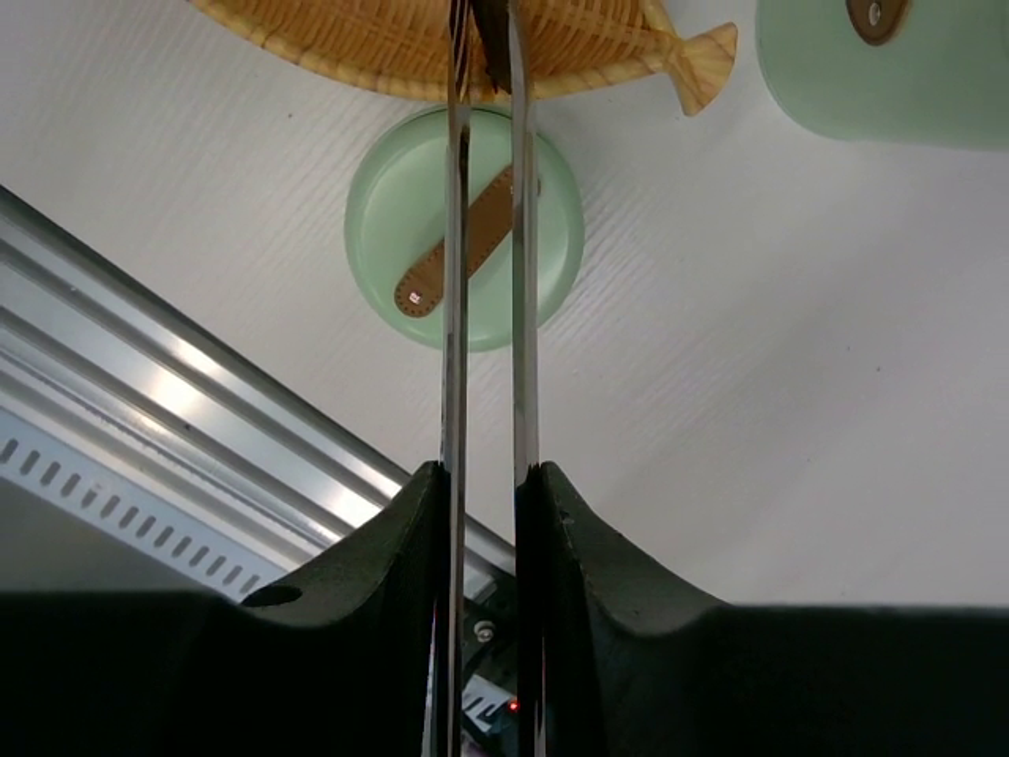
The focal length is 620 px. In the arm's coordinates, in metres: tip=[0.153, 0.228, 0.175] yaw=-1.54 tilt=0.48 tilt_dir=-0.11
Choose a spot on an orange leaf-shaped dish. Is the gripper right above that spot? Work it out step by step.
Orange leaf-shaped dish: pixel (364, 48)
Where the gripper would land: (470, 307)
Gap right in the image ≈ -0.040 m
Gap up in the image ≈ 0.103 m
Image right, in the arm's axes = (cos(yaw), sin(yaw)) = (cos(-1.54), sin(-1.54)) = (0.031, -1.000)
Image up, in the arm's axes = (-sin(yaw), cos(yaw)) = (1.000, 0.031)
Move = gap right * image right + gap up * image up = -0.040 * (0.031, -1.000) + 0.103 * (1.000, 0.031) = (0.102, 0.043) m
Goal = tip + move = (0.153, 0.228) + (0.102, 0.043) = (0.255, 0.271) m
Length of the move = sqrt(0.102^2 + 0.043^2) = 0.111 m
Lined up (within 0.02 m)? 0.111 >= 0.02, so no
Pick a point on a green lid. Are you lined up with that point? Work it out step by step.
Green lid: pixel (544, 237)
Where the gripper would land: (470, 307)
Gap right in the image ≈ 0.032 m
Gap up in the image ≈ 0.031 m
Image right, in the arm's axes = (cos(yaw), sin(yaw)) = (cos(-1.54), sin(-1.54)) = (0.031, -1.000)
Image up, in the arm's axes = (-sin(yaw), cos(yaw)) = (1.000, 0.031)
Move = gap right * image right + gap up * image up = 0.032 * (0.031, -1.000) + 0.031 * (1.000, 0.031) = (0.032, -0.031) m
Goal = tip + move = (0.153, 0.228) + (0.032, -0.031) = (0.185, 0.197) m
Length of the move = sqrt(0.032^2 + (-0.031)^2) = 0.045 m
Lined up (within 0.02 m)? 0.045 >= 0.02, so no
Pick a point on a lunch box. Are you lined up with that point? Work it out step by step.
Lunch box: pixel (882, 63)
Where the gripper would land: (470, 307)
Gap right in the image ≈ 0.130 m
Gap up in the image ≈ 0.097 m
Image right, in the arm's axes = (cos(yaw), sin(yaw)) = (cos(-1.54), sin(-1.54)) = (0.031, -1.000)
Image up, in the arm's axes = (-sin(yaw), cos(yaw)) = (1.000, 0.031)
Move = gap right * image right + gap up * image up = 0.130 * (0.031, -1.000) + 0.097 * (1.000, 0.031) = (0.101, -0.127) m
Goal = tip + move = (0.153, 0.228) + (0.101, -0.127) = (0.254, 0.101) m
Length of the move = sqrt(0.101^2 + (-0.127)^2) = 0.162 m
Lined up (within 0.02 m)? 0.162 >= 0.02, so no
